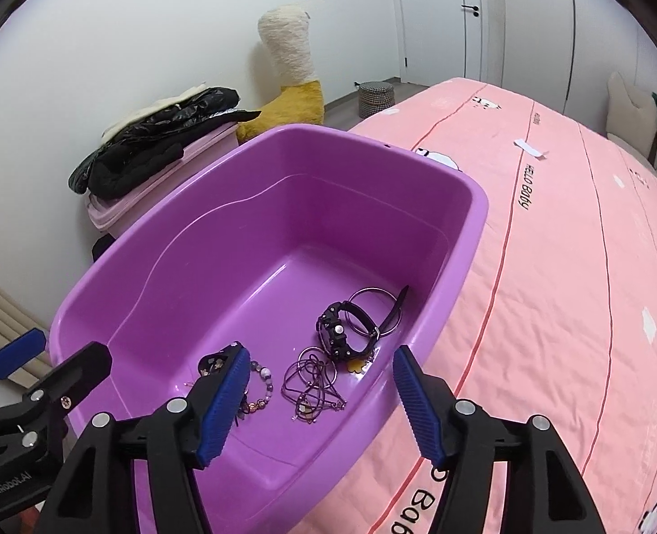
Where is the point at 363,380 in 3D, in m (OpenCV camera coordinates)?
(0.040, 0.127, 0.290)

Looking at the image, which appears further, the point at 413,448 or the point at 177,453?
the point at 413,448

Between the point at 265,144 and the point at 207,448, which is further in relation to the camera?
the point at 265,144

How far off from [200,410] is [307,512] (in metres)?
0.070

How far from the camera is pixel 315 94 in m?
1.358

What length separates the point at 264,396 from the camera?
28.5 centimetres

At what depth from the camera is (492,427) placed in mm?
61

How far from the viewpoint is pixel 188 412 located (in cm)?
6.8

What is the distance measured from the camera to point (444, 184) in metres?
0.231

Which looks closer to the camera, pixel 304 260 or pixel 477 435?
pixel 477 435

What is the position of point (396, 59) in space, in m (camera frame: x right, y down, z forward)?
(0.721, -2.212, 2.253)

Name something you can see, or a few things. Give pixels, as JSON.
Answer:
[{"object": "soft pink bedcover", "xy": [567, 295]}]

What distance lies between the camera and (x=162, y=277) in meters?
0.248

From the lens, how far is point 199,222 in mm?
265

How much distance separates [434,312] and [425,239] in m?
0.160

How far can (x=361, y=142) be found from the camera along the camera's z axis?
0.262 metres

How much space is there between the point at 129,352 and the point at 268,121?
4.232 feet

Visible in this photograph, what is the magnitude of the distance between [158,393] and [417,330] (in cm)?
30.7
